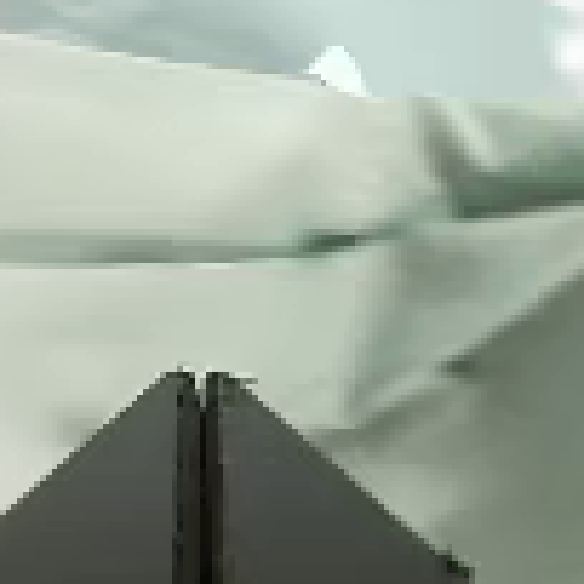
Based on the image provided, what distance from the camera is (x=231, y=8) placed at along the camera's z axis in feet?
1.064

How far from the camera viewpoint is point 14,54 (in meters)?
0.285

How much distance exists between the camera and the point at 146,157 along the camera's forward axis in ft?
1.040

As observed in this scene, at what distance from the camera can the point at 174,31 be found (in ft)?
1.029

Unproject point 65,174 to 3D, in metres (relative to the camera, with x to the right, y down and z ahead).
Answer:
(-0.050, -0.026, 0.303)

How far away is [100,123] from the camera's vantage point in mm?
306

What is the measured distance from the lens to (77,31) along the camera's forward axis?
0.295 m

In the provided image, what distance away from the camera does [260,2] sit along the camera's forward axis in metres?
0.330

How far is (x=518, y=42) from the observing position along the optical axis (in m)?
0.406

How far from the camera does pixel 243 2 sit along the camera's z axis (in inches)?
12.84
